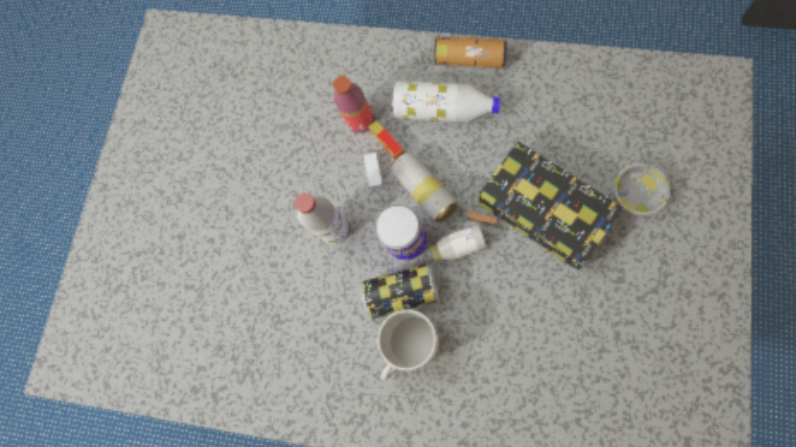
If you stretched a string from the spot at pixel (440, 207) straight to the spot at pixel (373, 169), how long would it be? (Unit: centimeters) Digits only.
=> 15.3
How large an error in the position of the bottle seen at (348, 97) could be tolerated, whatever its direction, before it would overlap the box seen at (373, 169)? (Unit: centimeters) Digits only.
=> 5.3
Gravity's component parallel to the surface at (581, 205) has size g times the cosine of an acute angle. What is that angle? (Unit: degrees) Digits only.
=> 90
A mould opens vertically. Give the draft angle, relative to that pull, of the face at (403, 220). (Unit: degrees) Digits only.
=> 90
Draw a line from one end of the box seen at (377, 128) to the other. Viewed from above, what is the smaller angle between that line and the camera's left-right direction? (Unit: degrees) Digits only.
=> 50
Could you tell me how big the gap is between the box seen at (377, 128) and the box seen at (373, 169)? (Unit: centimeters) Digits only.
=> 1.9
